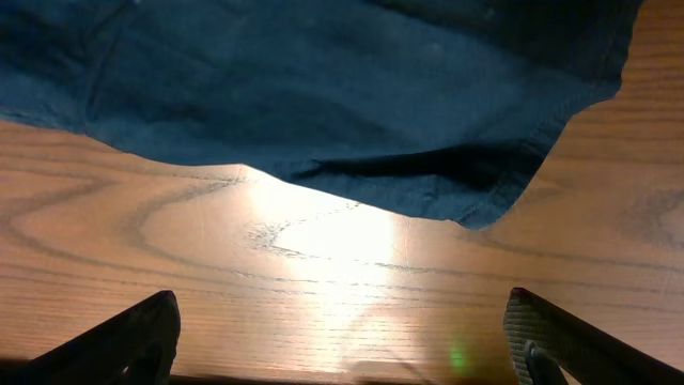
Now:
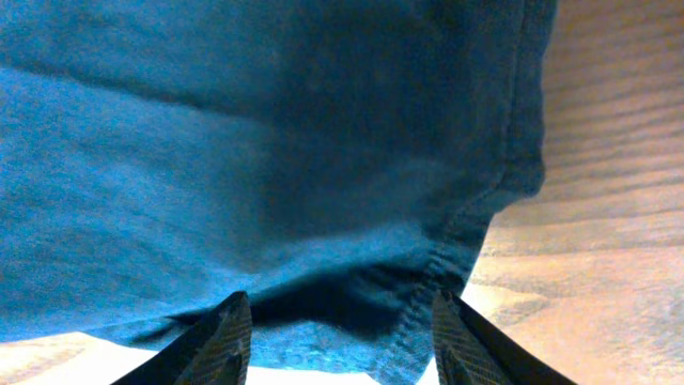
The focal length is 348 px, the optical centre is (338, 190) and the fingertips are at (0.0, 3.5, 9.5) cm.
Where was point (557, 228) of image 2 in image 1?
[582, 141]
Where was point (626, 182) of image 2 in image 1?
[636, 116]
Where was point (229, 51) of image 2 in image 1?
out of view
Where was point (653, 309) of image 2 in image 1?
[623, 202]
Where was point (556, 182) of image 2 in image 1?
[592, 109]
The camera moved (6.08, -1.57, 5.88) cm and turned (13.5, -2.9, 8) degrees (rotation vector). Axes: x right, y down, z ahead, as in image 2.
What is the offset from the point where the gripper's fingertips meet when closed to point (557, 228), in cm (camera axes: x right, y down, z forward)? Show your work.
Match in image 1: (582, 141)
Lens distortion: small
With the camera's turn undone = (582, 141) rotated by (-13.5, 2.9, -8) degrees = (601, 187)
Shift in x = 601 − 557 = 44 px
Pixels from centre = 601 − 338 = 263 px
Depth = (focal length × move right − pixels from centre × move ahead) ÷ shift = (348 × 6.08 − 263 × 5.88) ÷ 44 = (2115.84 − 1546.44) ÷ 44 = 569.4 ÷ 44 = 12.9 cm
Right of the camera = (x − centre x) × depth ÷ focal length = (557 − 338) × 12.9 ÷ 348 = 8.1 cm
Down from the camera = (y − centre y) × depth ÷ focal length = (228 − 190) × 12.9 ÷ 348 = 1.4 cm
Offset = (right, down, depth) − fingertips = (8.1, 1.4, 12.9) − (0.0, 3.5, 9.5) = (8.1, -2.1, 3.4) cm
Between the fingers? no
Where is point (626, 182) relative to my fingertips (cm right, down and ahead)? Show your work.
Match in image 1: (636, 116)
Lens distortion: small
With the camera's turn undone = (636, 116) rotated by (-13.5, 2.9, -8) degrees = (648, 155)
Shift in y = 155 − 182 = -27 px
Pixels from centre = 155 − 190 = -35 px
Depth = (focal length × move down − pixels from centre × move ahead) ÷ shift = (348 × (-1.57) − (-35) × 5.88) ÷ (-27) = (-546.36 − (-205.8)) ÷ (-27) = -340.56 ÷ (-27) = 12.6 cm
Right of the camera ≈ 10.6 cm
Down from the camera ≈ -0.3 cm
Offset = (right, down, depth) − fingertips = (10.6, -0.3, 12.6) − (0.0, 3.5, 9.5) = (10.6, -3.8, 3.1) cm
Between the fingers? no
